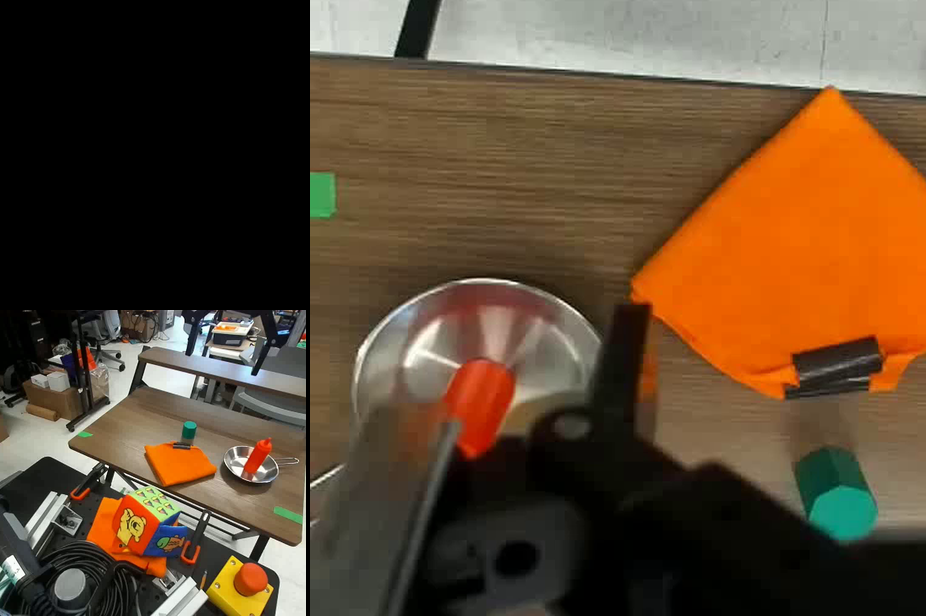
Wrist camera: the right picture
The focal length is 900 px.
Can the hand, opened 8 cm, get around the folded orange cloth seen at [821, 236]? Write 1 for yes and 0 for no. 0
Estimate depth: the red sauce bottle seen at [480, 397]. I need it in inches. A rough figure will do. 18 in
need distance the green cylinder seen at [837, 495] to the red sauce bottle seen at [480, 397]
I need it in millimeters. 197 mm
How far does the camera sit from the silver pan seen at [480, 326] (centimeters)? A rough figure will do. 47 cm
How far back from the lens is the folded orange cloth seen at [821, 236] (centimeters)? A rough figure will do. 46 cm
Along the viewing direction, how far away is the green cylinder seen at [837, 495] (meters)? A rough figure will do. 0.49 m
